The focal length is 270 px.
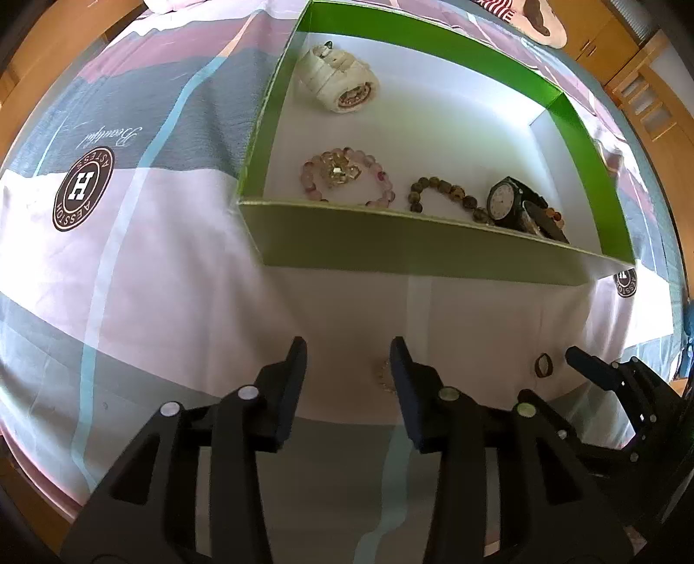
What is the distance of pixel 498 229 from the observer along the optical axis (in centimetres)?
9.0

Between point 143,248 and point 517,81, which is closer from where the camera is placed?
point 143,248

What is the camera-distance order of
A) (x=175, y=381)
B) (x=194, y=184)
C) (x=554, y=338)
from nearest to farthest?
(x=175, y=381) → (x=194, y=184) → (x=554, y=338)

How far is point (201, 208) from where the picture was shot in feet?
0.477

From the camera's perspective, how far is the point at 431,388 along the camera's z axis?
0.082 metres

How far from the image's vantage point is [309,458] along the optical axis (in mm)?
123

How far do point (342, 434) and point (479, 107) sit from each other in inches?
12.61

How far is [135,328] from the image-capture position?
0.121 meters

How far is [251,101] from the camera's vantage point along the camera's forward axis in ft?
0.563

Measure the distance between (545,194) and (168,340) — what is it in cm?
33.5

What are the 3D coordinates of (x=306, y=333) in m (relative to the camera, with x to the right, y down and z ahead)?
(-0.022, 0.031, 0.140)

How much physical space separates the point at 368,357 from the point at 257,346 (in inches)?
2.39

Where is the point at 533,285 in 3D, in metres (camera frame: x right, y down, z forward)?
(0.149, 0.008, 0.175)

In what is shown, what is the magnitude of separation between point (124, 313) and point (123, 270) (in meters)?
0.028

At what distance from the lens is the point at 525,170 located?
0.680 ft

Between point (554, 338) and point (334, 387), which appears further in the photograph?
point (554, 338)

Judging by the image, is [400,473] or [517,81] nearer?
[400,473]

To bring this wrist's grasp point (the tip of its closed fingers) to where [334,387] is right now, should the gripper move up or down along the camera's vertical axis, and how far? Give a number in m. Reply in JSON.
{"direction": "down", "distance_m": 0.026}

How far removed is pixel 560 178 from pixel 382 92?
0.207 meters

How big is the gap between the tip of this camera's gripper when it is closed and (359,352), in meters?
0.016

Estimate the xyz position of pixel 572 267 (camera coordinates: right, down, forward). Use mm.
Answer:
(148, -6, 129)

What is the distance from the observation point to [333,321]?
144 mm

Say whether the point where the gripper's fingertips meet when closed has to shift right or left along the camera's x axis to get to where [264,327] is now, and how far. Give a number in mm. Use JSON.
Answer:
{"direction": "left", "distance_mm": 44}

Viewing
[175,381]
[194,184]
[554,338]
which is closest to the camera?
[175,381]

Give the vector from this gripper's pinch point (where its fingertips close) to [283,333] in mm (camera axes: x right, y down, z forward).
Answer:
(-34, -4, 8)

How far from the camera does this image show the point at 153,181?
0.143 m

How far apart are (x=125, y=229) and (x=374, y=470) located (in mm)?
222
